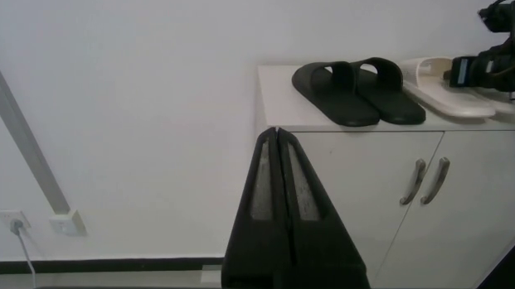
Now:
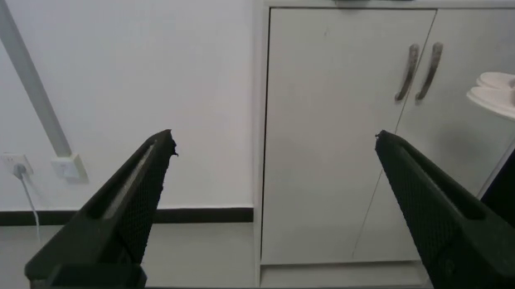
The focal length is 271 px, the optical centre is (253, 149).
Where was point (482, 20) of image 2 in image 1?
[489, 138]
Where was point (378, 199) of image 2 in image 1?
[378, 277]
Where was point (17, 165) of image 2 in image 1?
[14, 220]
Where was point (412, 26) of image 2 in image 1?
[419, 145]
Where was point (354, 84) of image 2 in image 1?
[358, 192]
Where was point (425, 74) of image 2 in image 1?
[431, 182]
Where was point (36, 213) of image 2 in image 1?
[31, 263]
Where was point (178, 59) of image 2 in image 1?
[178, 127]
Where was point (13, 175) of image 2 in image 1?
[10, 230]
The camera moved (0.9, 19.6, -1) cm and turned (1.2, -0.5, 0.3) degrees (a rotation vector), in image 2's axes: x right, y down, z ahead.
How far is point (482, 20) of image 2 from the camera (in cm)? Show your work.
In image 1: (489, 138)
Lens distortion: too large to triangulate
Depth ≈ 42.7 cm
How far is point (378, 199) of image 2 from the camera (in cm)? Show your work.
In image 1: (378, 277)
Lens distortion: small
Without the rotation = (378, 277) rotated by (-1.2, 0.5, -0.3) degrees = (383, 284)
Parallax in y = 284 - 199 = 85 px
Pixels from centre = 284 - 149 = 135 px
Depth = (focal length × move down - pixels from centre × move ahead) / parallax = (271 × 19.6 - 135 × (-1)) / 85 = (5311.6 - (-135)) / 85 = 5446.6 / 85 = 64.1 cm
